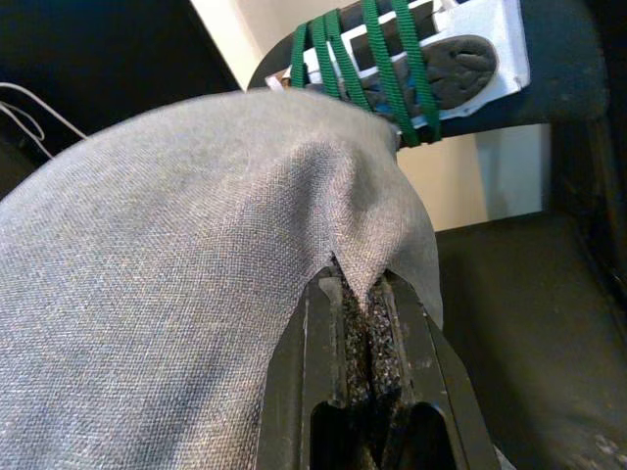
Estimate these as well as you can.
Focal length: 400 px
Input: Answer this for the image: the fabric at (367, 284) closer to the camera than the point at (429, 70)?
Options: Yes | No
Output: Yes
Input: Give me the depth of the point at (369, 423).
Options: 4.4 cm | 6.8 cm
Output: 6.8 cm
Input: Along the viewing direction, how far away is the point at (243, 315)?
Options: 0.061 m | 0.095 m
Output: 0.095 m
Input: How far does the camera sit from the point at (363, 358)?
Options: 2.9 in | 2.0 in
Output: 2.9 in
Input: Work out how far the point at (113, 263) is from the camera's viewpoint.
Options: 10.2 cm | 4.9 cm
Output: 10.2 cm
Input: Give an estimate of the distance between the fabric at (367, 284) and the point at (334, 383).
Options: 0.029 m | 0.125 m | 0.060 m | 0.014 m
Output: 0.029 m
